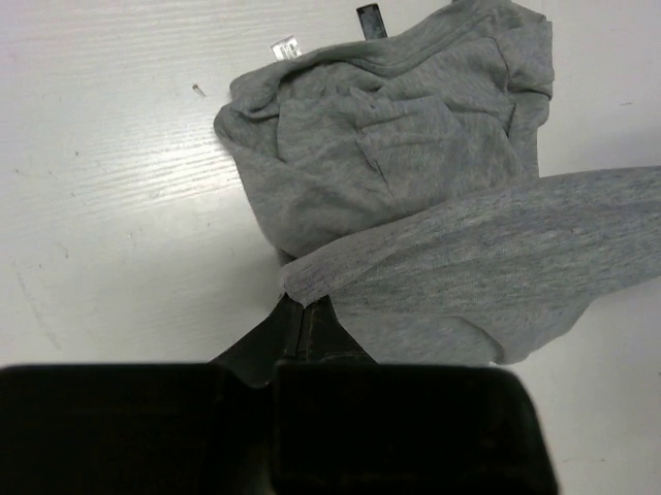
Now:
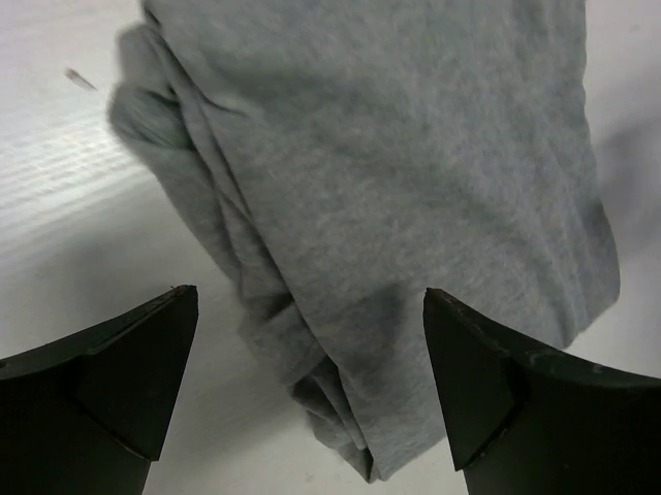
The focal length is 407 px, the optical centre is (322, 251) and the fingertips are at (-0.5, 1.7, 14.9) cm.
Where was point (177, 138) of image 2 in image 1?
[247, 141]
